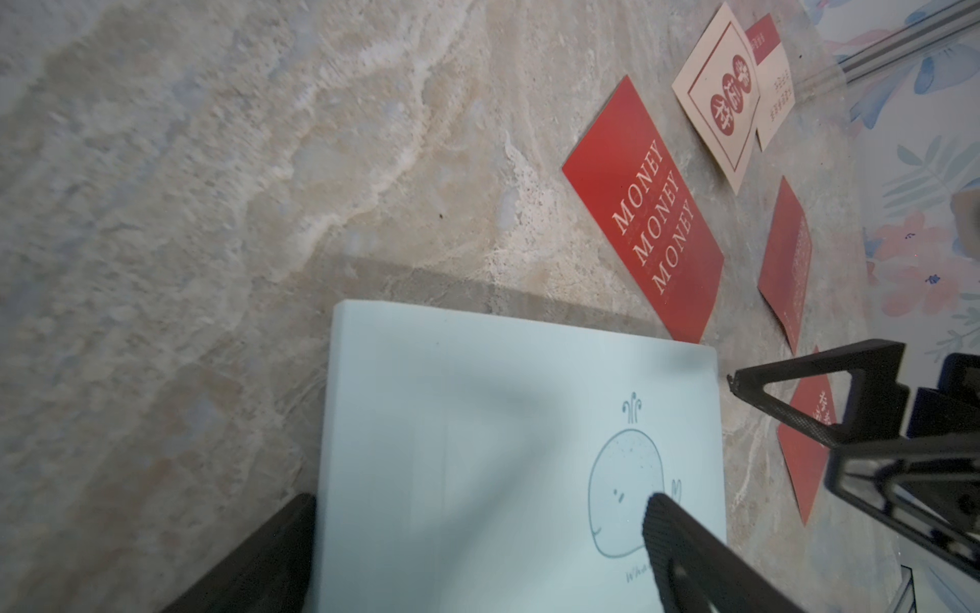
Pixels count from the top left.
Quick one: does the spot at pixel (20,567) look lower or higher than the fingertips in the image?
Lower
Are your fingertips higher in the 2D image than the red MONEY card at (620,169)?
No
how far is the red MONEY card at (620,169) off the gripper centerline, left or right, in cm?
Right: 7.7 cm
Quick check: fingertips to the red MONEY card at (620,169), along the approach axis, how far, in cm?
14.1 cm
